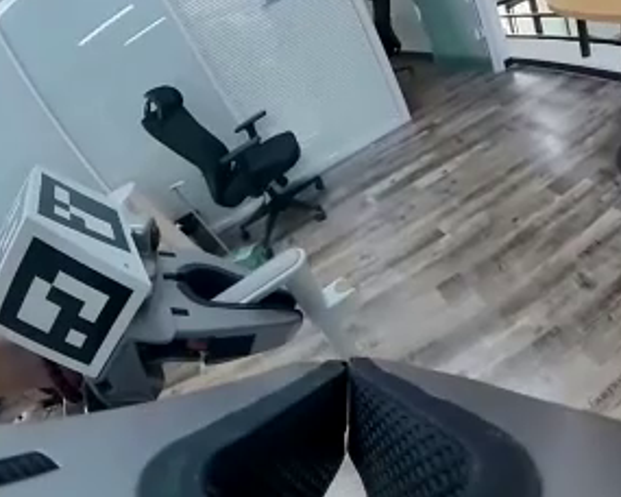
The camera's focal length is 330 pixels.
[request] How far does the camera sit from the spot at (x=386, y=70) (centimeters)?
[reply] 207.0
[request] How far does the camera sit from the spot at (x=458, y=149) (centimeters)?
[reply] 172.0
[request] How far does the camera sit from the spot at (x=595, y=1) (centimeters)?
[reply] 57.3
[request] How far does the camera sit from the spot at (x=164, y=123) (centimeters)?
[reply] 161.8
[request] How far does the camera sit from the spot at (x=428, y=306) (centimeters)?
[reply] 116.0
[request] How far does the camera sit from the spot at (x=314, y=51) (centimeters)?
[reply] 193.8
